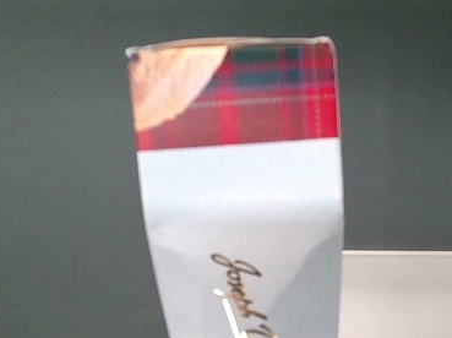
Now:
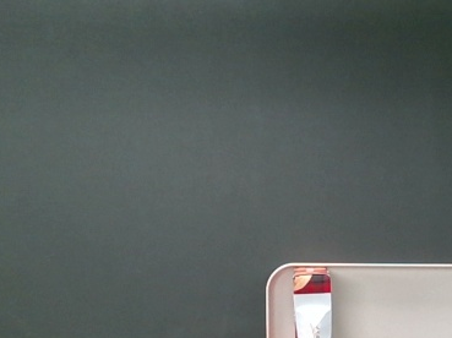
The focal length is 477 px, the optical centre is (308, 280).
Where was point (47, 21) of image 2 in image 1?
out of view
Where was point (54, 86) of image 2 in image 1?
[8, 73]
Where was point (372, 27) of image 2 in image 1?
[325, 10]
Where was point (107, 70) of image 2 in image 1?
[60, 57]
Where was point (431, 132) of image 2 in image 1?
[384, 120]
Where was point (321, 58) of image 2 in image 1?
hidden
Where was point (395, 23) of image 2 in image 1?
[348, 6]
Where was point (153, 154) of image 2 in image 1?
[111, 143]
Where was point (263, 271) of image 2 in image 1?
hidden
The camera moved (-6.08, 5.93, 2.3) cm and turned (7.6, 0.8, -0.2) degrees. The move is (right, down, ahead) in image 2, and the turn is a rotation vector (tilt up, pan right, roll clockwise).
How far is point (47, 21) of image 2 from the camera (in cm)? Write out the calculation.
Match in image 1: out of view, so can't triangulate
Depth ≈ 55.1 cm
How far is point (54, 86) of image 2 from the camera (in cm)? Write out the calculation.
Match in image 1: (8, 73)
Lens distortion: small
Without the rotation = (8, 73) rotated by (-7.6, -0.8, 0.2) degrees = (14, 142)
Disparity in y = 142 − 86 = 56 px
Pixels from centre = 142 − 280 = -138 px
Depth = (focal length × move down − pixels from centre × move ahead) ÷ disparity = (477 × 5.93 − (-138) × 2.3) ÷ 56 = (2828.61 − (-317.4)) ÷ 56 = 3146.01 ÷ 56 = 56.2 cm
